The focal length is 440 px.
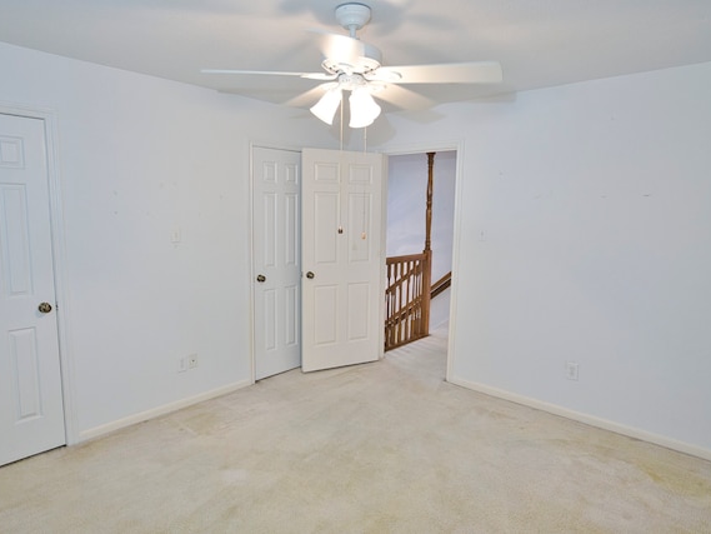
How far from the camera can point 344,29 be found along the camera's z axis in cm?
202

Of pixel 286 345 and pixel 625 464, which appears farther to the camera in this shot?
pixel 286 345

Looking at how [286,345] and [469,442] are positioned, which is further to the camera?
[286,345]

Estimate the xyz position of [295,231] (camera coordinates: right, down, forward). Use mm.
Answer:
(-525, -305, 3832)

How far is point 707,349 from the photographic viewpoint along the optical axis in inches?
102

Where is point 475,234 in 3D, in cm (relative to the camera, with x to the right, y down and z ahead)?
(95, -26, 350)

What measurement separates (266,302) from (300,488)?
1.73 m

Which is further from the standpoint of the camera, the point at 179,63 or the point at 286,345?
the point at 286,345

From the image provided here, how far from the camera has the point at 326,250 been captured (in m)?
3.85

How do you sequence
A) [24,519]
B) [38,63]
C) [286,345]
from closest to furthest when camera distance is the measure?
[24,519], [38,63], [286,345]

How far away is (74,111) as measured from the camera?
8.25ft

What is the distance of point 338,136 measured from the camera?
162 inches

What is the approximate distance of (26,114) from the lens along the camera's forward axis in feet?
7.70

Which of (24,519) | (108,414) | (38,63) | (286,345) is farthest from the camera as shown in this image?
(286,345)

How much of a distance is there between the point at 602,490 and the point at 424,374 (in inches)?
68.4

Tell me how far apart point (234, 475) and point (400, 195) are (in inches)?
191

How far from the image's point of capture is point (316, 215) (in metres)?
3.75

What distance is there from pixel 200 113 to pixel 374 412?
8.02 feet

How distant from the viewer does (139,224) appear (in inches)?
112

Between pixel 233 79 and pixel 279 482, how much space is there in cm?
242

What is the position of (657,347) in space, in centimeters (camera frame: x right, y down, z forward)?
(187, 49, 274)

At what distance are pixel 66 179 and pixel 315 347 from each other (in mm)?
2256

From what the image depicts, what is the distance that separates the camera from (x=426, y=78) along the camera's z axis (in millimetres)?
1946
